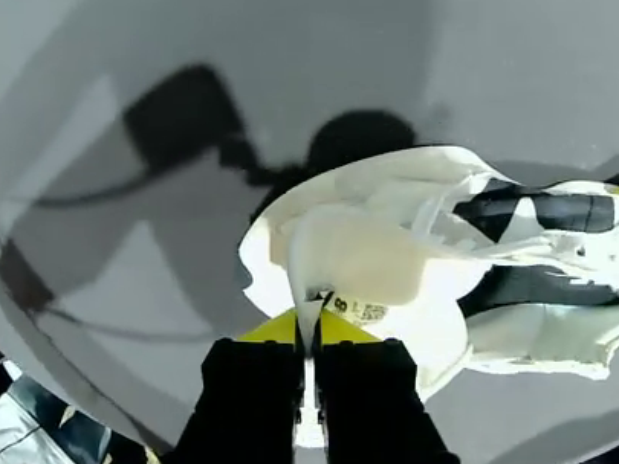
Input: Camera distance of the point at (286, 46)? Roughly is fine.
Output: The point at (286, 46) sits 18 cm from the camera.
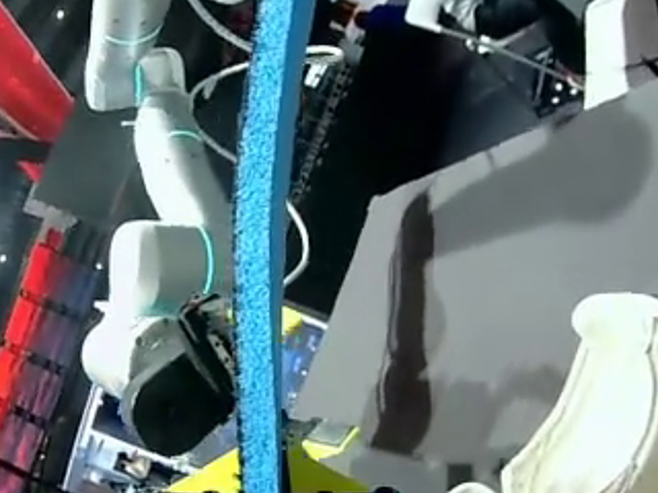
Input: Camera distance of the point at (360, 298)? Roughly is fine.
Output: The point at (360, 298) sits 88 cm from the camera.
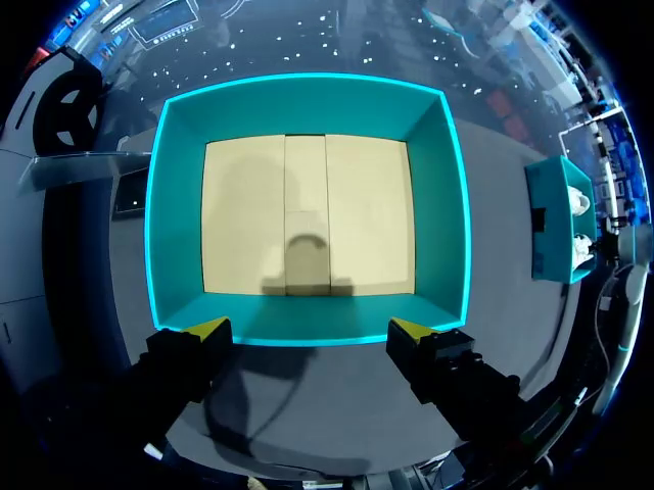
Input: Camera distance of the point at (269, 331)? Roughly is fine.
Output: The point at (269, 331) sits 21 cm from the camera.
